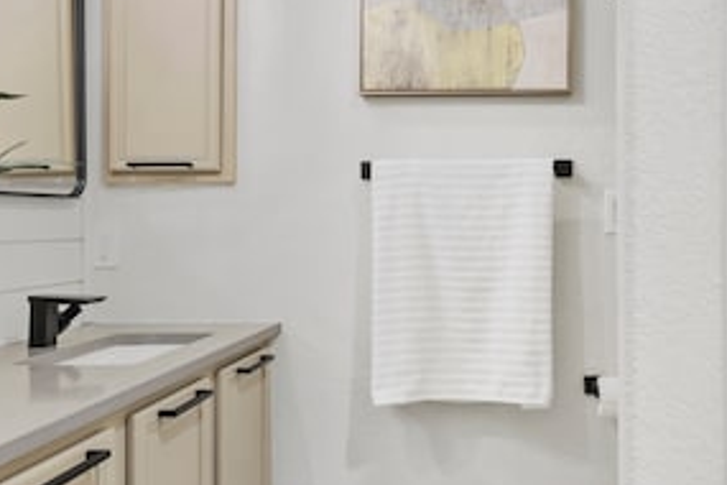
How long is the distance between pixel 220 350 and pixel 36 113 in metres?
0.83

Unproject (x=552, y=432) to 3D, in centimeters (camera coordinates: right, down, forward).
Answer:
(56, 55, 260)

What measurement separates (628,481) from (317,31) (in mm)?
1999

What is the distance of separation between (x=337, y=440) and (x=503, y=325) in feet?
2.04

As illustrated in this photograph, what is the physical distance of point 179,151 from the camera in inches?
105

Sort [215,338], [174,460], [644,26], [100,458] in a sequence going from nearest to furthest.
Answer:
[644,26]
[100,458]
[174,460]
[215,338]

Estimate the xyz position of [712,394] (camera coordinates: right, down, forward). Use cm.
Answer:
(35, 15, 87)

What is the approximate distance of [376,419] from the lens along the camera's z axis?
2673 mm

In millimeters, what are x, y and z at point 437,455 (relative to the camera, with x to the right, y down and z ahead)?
(224, 628, 2648)

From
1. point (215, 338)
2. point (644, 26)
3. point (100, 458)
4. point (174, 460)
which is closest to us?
point (644, 26)

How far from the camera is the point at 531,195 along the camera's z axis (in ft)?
8.14

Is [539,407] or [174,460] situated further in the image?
[539,407]

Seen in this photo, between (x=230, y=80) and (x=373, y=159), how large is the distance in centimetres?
49

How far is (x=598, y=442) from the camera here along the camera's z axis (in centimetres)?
258

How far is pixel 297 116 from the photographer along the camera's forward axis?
2.67m

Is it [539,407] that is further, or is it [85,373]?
[539,407]

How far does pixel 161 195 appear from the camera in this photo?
2.72m

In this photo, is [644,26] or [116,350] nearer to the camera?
[644,26]

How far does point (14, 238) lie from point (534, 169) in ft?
4.58

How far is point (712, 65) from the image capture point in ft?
2.81

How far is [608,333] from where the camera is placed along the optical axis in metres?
2.55

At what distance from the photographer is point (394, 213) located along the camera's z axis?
2537 mm

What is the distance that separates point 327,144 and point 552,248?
732 millimetres
